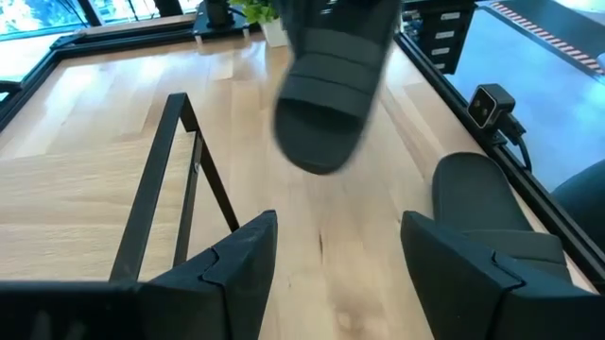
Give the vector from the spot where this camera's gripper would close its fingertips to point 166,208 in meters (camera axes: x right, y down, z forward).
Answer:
(-0.085, 0.001, 0.057)

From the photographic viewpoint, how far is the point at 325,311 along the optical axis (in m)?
0.270

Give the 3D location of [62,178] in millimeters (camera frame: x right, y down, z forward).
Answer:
(-147, 4, 184)

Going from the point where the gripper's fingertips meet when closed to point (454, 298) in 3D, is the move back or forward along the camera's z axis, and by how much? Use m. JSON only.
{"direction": "back", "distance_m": 0.037}

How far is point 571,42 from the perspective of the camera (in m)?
2.087

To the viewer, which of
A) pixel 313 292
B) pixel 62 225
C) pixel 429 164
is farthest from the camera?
pixel 429 164

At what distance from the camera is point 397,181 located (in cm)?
37.4

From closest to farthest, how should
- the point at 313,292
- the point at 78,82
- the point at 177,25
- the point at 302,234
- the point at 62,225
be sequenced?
the point at 62,225, the point at 313,292, the point at 302,234, the point at 78,82, the point at 177,25

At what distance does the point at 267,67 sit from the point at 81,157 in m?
0.457

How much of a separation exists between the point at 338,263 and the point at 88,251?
8.42 inches

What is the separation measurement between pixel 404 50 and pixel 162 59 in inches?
20.23

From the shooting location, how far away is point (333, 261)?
303 millimetres

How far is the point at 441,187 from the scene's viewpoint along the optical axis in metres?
0.327

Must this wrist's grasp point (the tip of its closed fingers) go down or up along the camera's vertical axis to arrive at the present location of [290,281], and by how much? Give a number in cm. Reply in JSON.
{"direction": "down", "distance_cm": 8.6}

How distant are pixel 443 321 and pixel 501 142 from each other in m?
0.405

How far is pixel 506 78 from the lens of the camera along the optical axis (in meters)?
1.858

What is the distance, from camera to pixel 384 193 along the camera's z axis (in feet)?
1.185

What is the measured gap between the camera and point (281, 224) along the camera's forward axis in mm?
338

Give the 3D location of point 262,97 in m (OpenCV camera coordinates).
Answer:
(-0.073, -0.127, 0.524)

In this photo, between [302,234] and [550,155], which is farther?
[550,155]

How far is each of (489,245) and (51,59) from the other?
2.930 ft

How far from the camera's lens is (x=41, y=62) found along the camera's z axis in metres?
0.659

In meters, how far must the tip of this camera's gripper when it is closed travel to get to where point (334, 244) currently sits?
0.216

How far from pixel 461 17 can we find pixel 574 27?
6.212 feet

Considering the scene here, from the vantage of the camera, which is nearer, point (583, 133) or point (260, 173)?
point (260, 173)

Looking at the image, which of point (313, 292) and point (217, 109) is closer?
point (313, 292)

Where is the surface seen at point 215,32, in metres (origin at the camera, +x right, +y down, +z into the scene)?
(-0.205, -0.318, 0.693)
